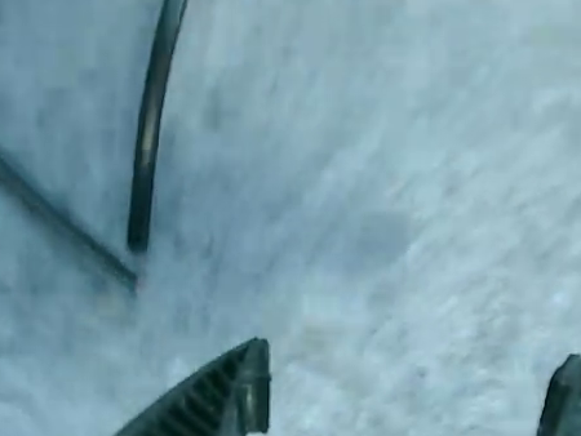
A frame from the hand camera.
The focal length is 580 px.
The estimated depth of the spot at pixel column 183, row 280 from the camera is 6.3 inches.
The estimated depth of the spot at pixel column 248, row 63 from the camera is 6.6 inches.
The estimated depth of the spot at pixel column 477, row 232 from the camera is 6.7 inches.
The estimated depth of the spot at pixel column 180, row 226 from the camera is 6.4 inches.
The estimated depth of the spot at pixel column 455, row 315 from the camera is 6.6 inches.
